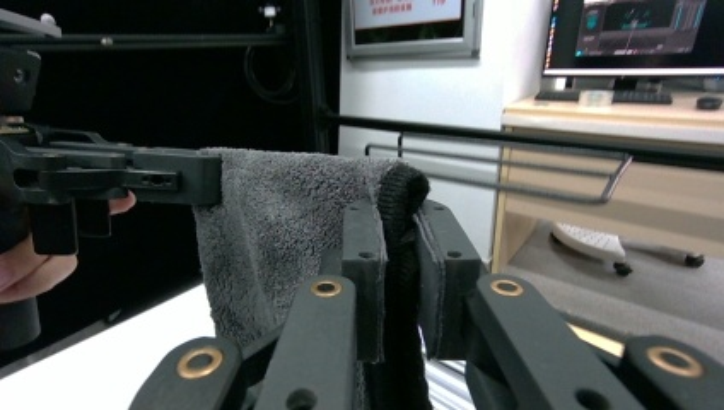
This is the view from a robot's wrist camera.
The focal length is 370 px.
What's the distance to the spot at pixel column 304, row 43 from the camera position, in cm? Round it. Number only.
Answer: 142
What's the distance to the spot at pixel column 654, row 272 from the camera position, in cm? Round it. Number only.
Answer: 154
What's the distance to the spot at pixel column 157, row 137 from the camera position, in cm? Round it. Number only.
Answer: 125
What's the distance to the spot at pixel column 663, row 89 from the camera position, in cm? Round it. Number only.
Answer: 142
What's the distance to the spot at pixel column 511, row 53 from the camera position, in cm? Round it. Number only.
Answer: 130
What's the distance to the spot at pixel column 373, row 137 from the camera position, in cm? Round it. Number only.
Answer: 169
